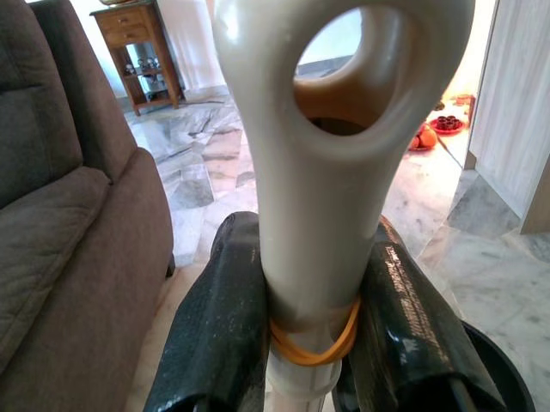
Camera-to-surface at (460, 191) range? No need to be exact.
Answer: About 132 centimetres
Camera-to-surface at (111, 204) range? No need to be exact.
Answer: About 82 centimetres
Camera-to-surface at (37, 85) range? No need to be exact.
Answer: About 76 centimetres
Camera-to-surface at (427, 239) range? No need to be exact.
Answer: About 115 centimetres
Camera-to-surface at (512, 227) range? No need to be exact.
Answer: About 113 centimetres
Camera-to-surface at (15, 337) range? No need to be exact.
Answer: About 49 centimetres
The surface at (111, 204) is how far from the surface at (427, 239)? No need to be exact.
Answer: About 95 centimetres
